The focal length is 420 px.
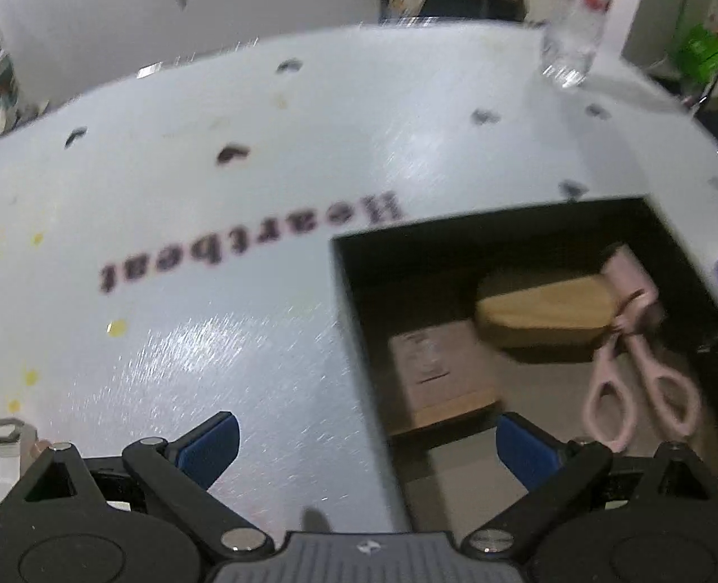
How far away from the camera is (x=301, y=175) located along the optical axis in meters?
0.313

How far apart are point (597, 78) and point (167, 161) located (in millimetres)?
532

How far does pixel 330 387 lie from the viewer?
21.7 centimetres

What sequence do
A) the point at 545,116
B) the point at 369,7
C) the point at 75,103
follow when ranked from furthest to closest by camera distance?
the point at 369,7
the point at 75,103
the point at 545,116

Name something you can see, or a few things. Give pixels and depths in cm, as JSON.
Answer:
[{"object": "pale oval wooden block", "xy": [549, 311], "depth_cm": 21.3}, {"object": "pale heart-printed tabletop", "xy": [200, 201], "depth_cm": 29.9}, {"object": "pink eyelash curler", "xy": [637, 359], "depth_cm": 21.4}]

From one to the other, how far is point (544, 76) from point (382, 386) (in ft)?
1.465

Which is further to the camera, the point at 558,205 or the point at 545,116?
the point at 545,116

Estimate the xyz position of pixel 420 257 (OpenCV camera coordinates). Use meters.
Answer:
(0.031, -0.017, 0.212)

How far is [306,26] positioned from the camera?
1.076 metres

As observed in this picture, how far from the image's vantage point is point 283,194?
301 millimetres

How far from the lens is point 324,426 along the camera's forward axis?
206 mm

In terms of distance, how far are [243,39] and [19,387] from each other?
3.819 feet

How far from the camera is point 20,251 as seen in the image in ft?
0.912

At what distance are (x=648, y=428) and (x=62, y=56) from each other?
1.437m

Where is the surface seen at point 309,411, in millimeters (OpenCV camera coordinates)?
(-26, 62, 210)

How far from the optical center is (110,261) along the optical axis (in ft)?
0.878

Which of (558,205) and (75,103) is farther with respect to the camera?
(75,103)

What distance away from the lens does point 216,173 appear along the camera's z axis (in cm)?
31.6
